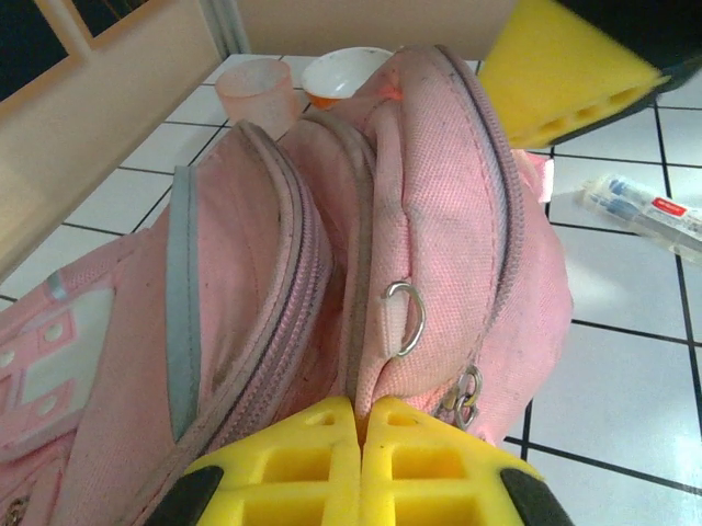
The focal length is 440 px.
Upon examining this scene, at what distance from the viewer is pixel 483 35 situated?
60.6 centimetres

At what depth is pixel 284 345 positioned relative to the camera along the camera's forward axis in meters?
0.12

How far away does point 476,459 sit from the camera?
68 millimetres

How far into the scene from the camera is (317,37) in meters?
0.69

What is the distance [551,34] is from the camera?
0.488ft

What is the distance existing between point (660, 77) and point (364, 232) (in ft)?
0.38

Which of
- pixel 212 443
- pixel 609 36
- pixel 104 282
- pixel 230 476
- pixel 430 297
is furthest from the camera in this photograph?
pixel 104 282

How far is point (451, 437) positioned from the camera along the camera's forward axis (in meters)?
0.07

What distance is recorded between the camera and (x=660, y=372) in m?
0.29

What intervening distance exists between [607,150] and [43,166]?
61.3 centimetres

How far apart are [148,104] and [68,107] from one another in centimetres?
12.4

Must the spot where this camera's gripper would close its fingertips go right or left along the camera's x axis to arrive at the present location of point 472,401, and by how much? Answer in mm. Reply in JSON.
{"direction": "right", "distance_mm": 31}

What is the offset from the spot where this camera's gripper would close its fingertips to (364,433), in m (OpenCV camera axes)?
(0.002, -0.002, -0.011)

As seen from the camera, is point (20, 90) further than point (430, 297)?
Yes

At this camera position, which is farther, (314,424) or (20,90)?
(20,90)

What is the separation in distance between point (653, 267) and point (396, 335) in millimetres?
345

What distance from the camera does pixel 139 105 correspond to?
1.975ft

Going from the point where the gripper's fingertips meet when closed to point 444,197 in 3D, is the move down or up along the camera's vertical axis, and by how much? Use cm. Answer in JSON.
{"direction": "up", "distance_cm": 4.9}

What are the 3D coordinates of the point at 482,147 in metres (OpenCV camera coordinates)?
(0.031, -0.027, 0.101)

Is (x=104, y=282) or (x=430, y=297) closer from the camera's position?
(x=430, y=297)

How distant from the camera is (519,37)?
0.15m

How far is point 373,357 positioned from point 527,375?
2.73 inches

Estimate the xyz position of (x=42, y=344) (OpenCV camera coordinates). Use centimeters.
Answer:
(-20.8, 5.4, 29.2)

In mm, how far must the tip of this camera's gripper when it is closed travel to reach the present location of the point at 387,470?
31

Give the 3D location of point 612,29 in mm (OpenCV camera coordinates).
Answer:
(87, -78, 142)

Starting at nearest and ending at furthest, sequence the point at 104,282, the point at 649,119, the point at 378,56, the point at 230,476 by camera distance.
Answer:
the point at 230,476, the point at 104,282, the point at 649,119, the point at 378,56

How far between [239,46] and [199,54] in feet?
0.25
